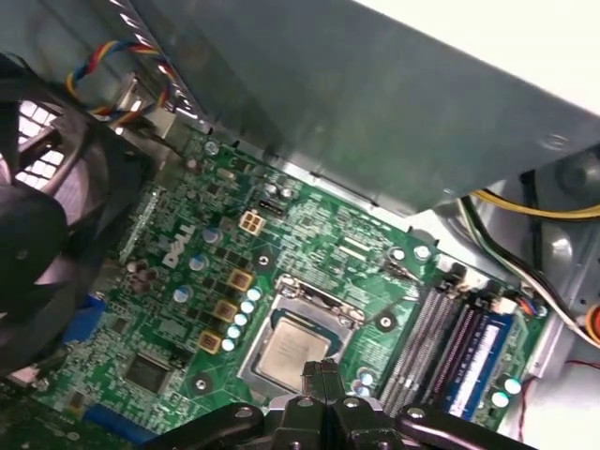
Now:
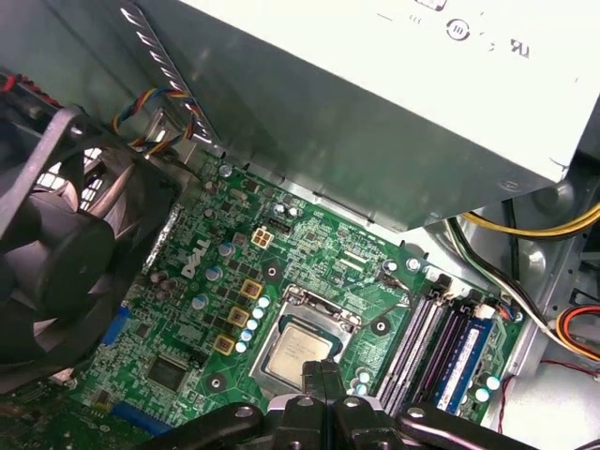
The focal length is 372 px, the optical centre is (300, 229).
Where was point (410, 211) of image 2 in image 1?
[419, 190]
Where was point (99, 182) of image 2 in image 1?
[59, 156]
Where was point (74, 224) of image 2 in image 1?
[5, 199]
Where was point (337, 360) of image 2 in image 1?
[336, 359]
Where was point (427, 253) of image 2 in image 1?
[437, 240]
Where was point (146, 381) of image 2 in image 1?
[124, 381]
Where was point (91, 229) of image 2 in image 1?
[28, 206]
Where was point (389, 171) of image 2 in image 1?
[395, 135]
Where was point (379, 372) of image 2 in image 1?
[383, 373]
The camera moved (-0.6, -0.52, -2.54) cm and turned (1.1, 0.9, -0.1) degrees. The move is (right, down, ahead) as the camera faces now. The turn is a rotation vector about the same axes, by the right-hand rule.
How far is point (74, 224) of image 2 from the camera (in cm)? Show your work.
Same point in image 1: (5, 199)
Lens distortion: small
Corrected for the turn = (5, 199) rotated by (-1.1, -0.9, 0.1) degrees = (-4, 205)
Shift in x = -4 − 74 = -78 px
Pixels from centre = -4 − 300 = -304 px
Depth = (focal length × move right − pixels from centre × move ahead) / shift = (372 × (-0.6) − (-304) × (-2.54)) / (-78) = (-223.2 − 772.16) / (-78) = -995.36 / (-78) = 12.8 cm
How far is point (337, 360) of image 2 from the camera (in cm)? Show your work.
Same point in image 1: (336, 359)
Lens distortion: small
Corrected for the turn = (336, 359) rotated by (-1.1, -0.9, 0.1) degrees = (330, 367)
Shift in x = 330 − 337 = -7 px, too small to triangulate
Depth ≈ 22.2 cm
